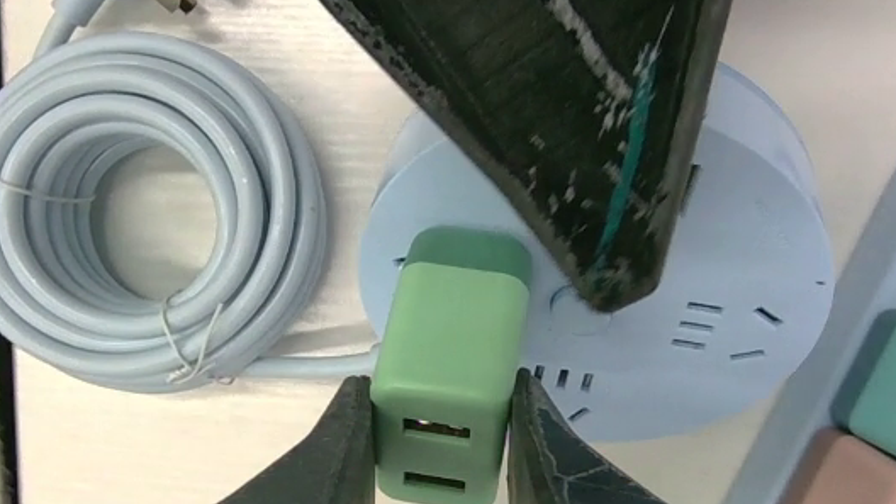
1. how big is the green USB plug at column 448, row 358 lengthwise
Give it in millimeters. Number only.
58
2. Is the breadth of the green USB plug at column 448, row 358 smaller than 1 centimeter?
nope
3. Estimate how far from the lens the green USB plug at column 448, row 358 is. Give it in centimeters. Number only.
13.2
